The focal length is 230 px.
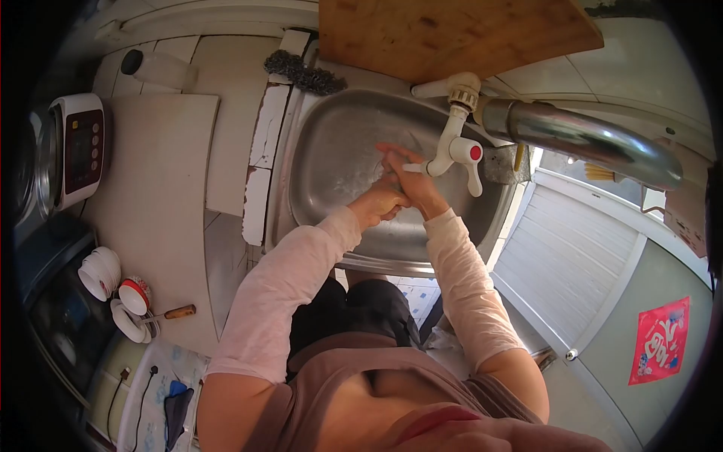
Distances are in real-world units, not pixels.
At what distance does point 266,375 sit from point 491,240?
552 millimetres

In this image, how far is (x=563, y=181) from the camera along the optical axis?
1070 millimetres

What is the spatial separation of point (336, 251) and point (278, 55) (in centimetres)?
33.4

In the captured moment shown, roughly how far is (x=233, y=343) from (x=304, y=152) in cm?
37.2

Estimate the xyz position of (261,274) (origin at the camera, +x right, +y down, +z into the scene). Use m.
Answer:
(-0.160, 0.075, 0.310)

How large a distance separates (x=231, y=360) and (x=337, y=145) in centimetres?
47.9

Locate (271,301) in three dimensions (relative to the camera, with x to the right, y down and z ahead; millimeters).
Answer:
(-130, 103, 275)

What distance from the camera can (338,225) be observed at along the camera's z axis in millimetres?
361

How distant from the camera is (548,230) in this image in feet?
3.752

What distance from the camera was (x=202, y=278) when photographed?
18.35 inches

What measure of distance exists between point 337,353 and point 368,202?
241 millimetres

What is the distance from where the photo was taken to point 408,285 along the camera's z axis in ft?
4.941

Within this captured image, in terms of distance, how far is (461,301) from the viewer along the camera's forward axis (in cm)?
36.9

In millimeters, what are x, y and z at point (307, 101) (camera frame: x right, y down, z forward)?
(-104, -204, 339)

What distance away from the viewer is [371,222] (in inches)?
15.54

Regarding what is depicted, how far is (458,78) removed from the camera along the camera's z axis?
22.8 centimetres

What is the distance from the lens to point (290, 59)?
287mm
